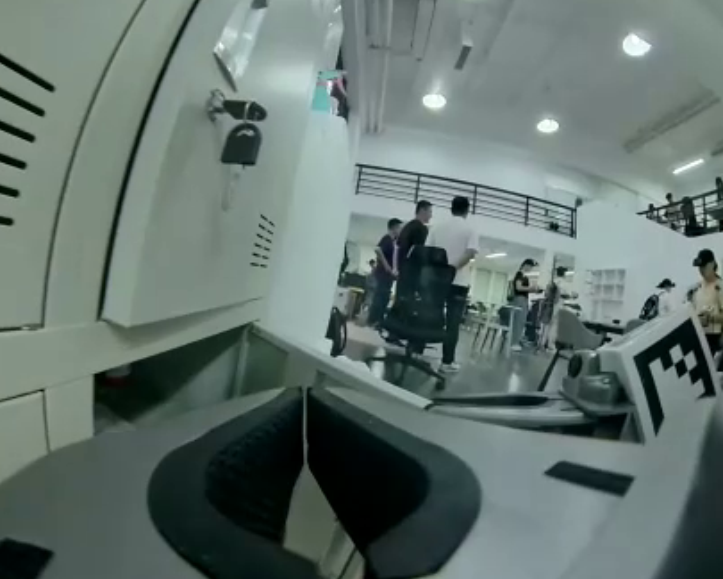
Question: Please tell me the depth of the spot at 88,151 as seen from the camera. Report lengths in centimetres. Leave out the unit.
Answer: 7.1

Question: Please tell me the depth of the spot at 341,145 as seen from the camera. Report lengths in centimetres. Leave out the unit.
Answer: 46.1

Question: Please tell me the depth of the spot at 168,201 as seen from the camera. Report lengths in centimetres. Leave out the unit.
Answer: 11.9

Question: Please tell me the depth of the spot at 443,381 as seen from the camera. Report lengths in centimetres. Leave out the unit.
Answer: 237.8

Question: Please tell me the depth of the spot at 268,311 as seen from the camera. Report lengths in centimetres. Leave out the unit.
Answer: 40.4

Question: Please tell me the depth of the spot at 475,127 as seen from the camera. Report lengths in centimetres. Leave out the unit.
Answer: 543.3

